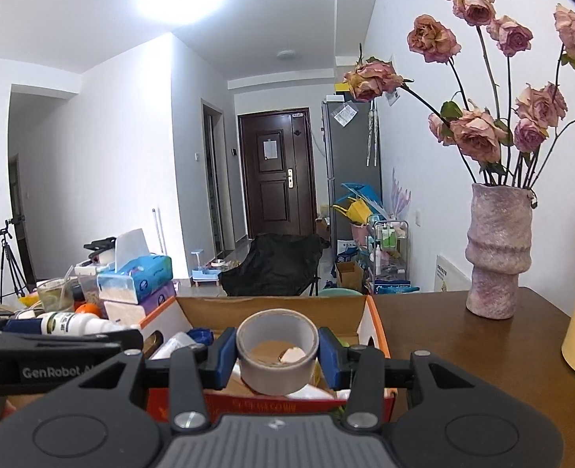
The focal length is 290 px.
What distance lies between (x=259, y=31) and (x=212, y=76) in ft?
3.86

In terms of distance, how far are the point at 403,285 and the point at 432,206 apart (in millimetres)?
623

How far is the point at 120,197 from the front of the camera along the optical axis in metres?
2.78

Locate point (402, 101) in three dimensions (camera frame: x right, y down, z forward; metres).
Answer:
(0.813, -0.952, 1.824)

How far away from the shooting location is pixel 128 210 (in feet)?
9.18

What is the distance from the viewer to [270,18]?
246.6 cm

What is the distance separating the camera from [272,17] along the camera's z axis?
243.4 centimetres

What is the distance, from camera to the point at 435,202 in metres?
1.45

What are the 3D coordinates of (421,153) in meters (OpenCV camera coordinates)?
(0.806, -0.497, 1.603)

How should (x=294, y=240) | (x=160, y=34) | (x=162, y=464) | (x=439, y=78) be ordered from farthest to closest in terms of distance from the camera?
(x=160, y=34) → (x=294, y=240) → (x=439, y=78) → (x=162, y=464)

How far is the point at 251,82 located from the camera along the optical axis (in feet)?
13.88

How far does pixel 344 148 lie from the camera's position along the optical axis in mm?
2912

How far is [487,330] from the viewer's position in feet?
1.32

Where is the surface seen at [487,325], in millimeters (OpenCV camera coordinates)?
(361, 151, 418)

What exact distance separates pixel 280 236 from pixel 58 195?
10.216ft

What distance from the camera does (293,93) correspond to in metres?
4.38

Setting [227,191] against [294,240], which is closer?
[294,240]

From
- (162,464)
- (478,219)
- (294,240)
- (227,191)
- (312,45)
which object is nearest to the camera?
(162,464)

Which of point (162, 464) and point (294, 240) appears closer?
point (162, 464)

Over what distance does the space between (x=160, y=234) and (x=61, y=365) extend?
114.89 inches

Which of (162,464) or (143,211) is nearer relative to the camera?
(162,464)

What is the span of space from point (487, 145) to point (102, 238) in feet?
11.58

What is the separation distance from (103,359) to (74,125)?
383.1cm
